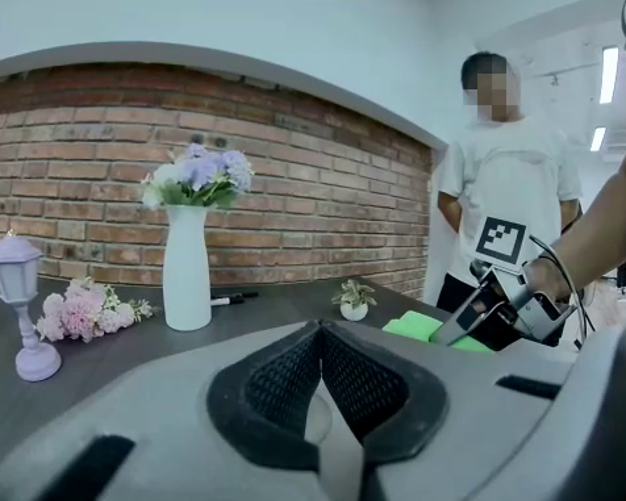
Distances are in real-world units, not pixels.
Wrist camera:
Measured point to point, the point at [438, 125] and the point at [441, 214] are 463 mm apart.
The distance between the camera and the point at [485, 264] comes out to 200 mm.
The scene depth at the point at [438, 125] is 756 mm.
